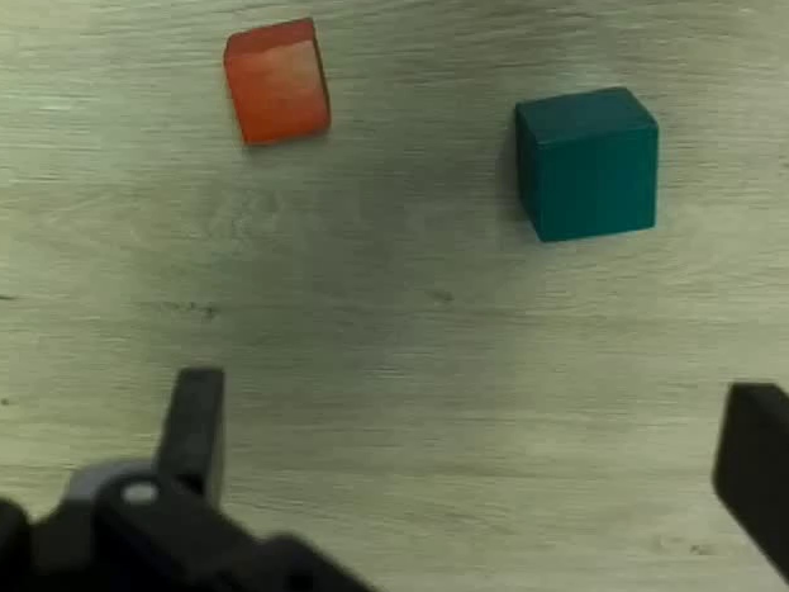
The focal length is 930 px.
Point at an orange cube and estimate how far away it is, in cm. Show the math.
Position in the image: (279, 85)
Edges: (264, 27), (288, 140)
Span in pixels = √((288 − 264)² + (140 − 27)²) = 116 px
Actual span ≈ 4.9 cm
Distance = focal length × actual span / span in pixels = 930 × 4.9 / 116 = 39.3 cm
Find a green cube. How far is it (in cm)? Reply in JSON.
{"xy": [589, 169], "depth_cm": 38.9}
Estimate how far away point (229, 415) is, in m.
0.524
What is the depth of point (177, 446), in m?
0.136
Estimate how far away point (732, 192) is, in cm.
45.1
